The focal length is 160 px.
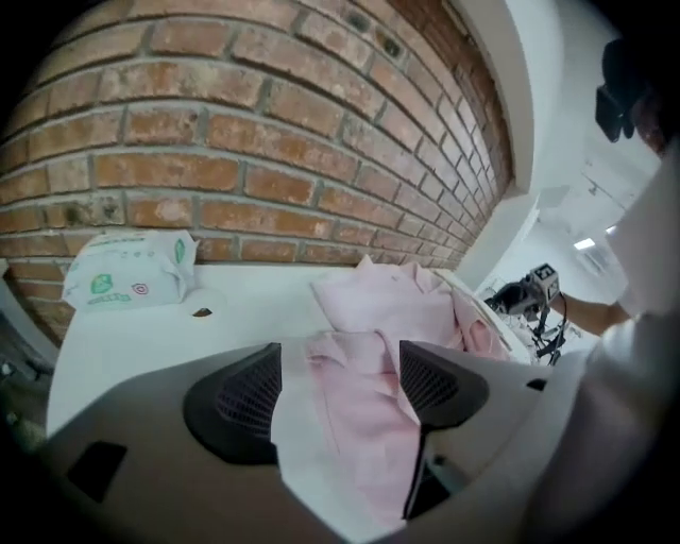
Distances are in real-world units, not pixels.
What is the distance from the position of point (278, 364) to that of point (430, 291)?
1.565ft

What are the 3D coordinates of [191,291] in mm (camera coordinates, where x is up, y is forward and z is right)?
(-32, 169, -201)

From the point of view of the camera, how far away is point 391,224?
393 millimetres

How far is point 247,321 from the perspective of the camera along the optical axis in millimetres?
180

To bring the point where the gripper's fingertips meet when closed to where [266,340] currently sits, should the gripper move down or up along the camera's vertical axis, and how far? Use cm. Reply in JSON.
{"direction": "down", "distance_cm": 3.4}

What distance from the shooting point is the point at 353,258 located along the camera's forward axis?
407 millimetres

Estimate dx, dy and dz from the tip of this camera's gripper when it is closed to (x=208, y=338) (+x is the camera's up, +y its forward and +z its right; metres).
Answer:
(-0.026, 0.031, -0.155)

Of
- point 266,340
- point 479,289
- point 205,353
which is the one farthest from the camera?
point 479,289

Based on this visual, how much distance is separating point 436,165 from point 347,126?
0.263m

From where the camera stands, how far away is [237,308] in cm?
18.7

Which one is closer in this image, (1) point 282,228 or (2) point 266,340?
(2) point 266,340

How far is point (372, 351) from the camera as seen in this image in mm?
212

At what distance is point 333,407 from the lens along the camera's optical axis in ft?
0.463

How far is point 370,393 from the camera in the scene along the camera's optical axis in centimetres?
16.6

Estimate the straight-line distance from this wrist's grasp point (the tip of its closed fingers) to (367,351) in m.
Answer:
0.123

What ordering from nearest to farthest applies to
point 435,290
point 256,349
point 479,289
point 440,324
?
point 256,349, point 440,324, point 435,290, point 479,289

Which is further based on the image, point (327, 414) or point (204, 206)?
point (204, 206)

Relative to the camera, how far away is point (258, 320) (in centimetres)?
19.0

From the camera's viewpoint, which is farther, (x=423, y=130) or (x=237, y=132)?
(x=423, y=130)

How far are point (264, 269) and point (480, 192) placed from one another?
84.1cm

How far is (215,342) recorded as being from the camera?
0.141 metres

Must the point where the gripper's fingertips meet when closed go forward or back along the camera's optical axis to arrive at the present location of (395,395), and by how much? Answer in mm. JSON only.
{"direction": "forward", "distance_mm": 60}

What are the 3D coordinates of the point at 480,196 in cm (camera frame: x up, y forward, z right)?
(31.5, 53.4, 61.3)

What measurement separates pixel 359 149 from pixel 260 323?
30.9cm

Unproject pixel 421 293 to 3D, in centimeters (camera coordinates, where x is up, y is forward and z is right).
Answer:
(-7.2, 41.2, 22.2)

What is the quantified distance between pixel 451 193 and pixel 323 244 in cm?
44.3

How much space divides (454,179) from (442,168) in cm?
8.8
